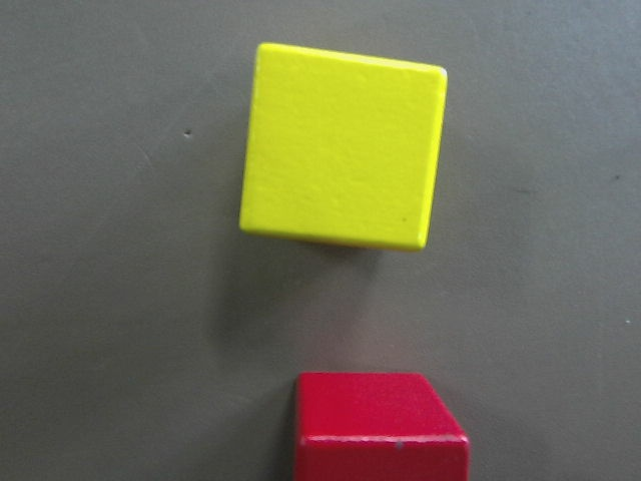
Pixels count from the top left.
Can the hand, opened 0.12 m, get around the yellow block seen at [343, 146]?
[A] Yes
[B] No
[A] Yes
